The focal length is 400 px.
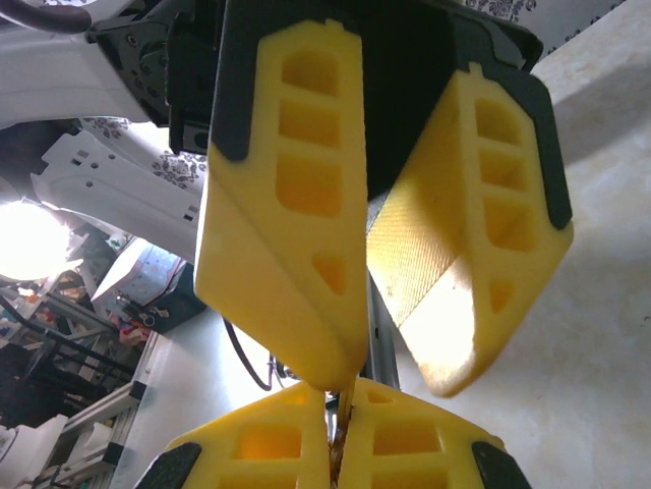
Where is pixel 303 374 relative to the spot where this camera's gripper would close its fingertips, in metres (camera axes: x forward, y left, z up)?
(-0.026, 0.004, 0.014)

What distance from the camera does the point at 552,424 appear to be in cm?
26.6

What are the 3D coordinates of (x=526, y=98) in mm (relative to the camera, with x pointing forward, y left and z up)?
(89, -45, 34)

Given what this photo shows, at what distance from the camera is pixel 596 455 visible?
0.790 ft

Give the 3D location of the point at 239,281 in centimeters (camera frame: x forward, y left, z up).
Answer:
(6.5, 1.4, -0.5)

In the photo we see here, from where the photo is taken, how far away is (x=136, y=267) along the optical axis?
71.1 cm

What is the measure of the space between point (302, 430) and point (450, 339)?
3.0 cm

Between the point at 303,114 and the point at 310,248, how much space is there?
2.5 centimetres

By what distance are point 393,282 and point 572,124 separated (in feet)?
1.374

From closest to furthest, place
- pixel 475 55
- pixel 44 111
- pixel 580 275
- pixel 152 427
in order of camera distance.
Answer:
pixel 475 55, pixel 44 111, pixel 580 275, pixel 152 427

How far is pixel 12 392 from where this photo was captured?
2.418 m

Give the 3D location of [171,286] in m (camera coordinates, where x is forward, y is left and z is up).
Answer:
(0.740, 0.286, -0.070)

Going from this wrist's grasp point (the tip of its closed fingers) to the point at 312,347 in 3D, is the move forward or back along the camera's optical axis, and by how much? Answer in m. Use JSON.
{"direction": "back", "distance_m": 0.031}

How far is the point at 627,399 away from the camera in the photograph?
247mm

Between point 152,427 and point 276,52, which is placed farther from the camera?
point 152,427

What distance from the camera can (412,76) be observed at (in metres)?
0.103

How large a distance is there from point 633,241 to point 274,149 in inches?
13.32

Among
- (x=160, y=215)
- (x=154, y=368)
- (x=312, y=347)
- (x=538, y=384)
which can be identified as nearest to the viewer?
(x=312, y=347)

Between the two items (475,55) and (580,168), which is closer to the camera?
(475,55)

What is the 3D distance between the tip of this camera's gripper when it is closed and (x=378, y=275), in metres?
0.035

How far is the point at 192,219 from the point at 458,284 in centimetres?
33.3

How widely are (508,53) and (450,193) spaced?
41 millimetres

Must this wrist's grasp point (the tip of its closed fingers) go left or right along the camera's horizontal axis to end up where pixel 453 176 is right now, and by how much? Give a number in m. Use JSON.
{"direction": "right", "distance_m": 0.025}

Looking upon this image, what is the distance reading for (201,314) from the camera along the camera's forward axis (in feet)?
2.558

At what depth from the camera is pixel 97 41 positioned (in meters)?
0.194

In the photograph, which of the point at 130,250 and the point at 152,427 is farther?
the point at 130,250

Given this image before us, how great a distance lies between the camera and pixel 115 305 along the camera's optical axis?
77.9 centimetres
